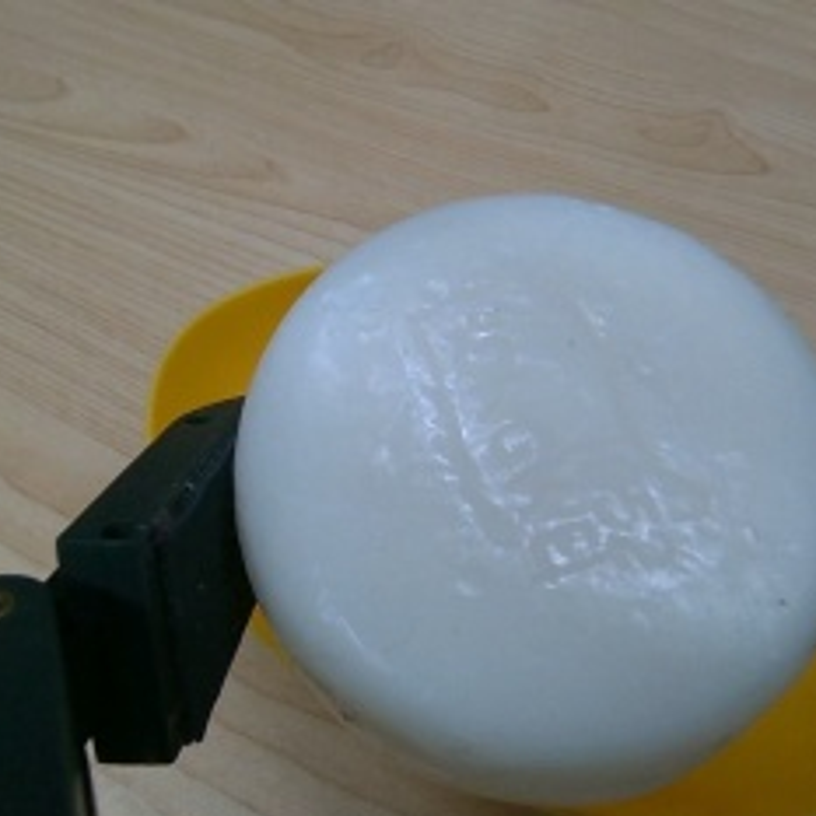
Which side of the frame, right or left, holds the smooth white round puck-like lid?
Answer: right
If you stood in front of the camera looking at it, would the smooth white round puck-like lid be on your left?
Answer: yes
